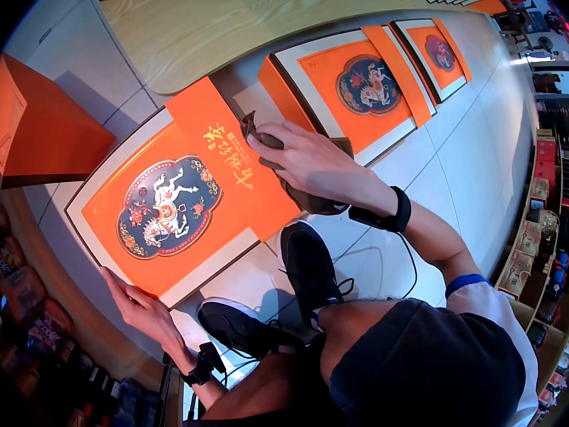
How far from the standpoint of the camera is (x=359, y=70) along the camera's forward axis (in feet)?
1.145

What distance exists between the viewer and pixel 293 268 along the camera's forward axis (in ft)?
1.419

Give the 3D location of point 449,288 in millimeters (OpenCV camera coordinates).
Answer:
(215, 97, 213)

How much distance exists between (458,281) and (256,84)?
0.503 meters

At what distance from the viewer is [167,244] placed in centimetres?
30.9

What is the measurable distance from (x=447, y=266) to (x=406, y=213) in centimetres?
12.5

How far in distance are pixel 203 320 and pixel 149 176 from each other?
0.315 metres

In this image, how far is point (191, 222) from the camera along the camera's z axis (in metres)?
0.316

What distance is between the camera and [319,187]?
270mm

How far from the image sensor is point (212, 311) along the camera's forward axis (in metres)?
0.415

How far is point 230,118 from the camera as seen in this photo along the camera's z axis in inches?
11.98

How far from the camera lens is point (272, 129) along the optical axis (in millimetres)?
282

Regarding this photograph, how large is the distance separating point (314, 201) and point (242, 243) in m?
0.129

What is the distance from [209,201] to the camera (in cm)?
31.8

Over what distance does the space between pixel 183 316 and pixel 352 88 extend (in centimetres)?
61.0

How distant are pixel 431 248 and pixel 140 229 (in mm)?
453

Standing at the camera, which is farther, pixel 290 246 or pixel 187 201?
pixel 290 246

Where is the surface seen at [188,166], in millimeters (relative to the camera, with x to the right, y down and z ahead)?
(-144, -70, 299)

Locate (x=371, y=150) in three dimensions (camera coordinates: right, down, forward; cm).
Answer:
(16.6, -12.2, 38.4)
